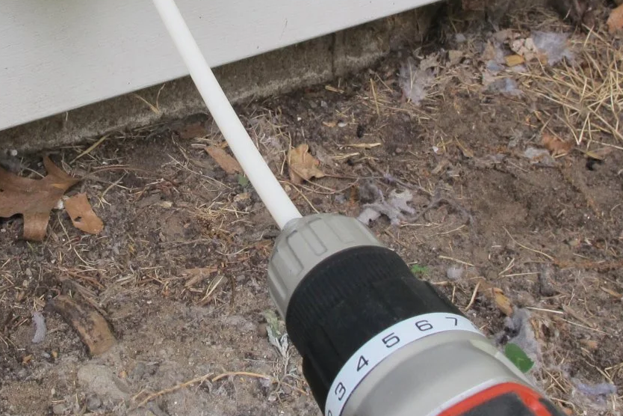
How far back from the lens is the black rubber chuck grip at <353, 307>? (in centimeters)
40.4
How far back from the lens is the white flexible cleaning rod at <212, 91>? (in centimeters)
48.7
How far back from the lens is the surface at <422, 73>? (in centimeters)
82.0
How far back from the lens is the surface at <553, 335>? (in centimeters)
63.2
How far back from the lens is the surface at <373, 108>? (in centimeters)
79.1
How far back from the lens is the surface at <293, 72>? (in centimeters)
79.0
